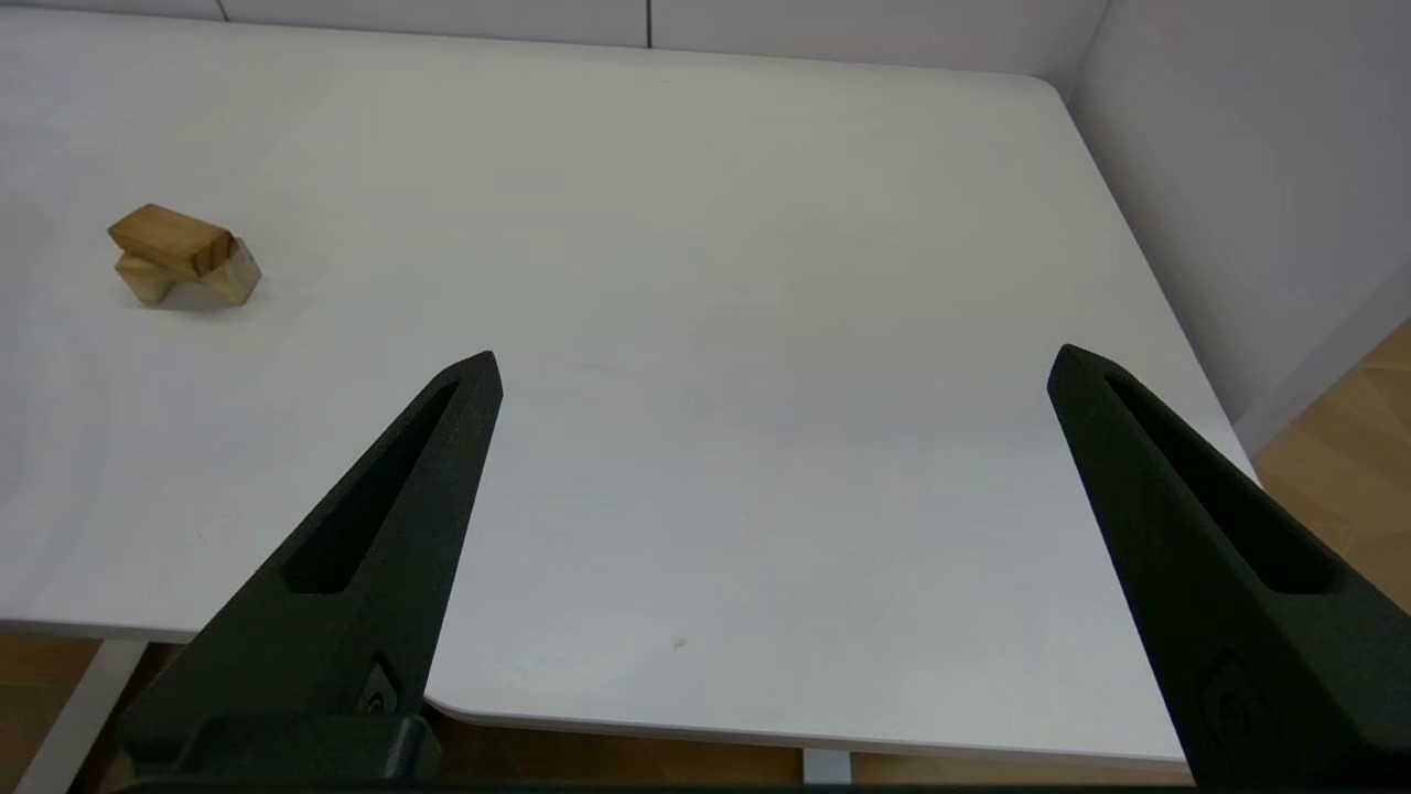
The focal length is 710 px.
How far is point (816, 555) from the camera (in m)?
0.331
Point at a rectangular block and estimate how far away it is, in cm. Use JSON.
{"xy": [159, 235], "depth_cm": 39.9}
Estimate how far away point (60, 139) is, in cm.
54.7
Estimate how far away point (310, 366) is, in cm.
39.9
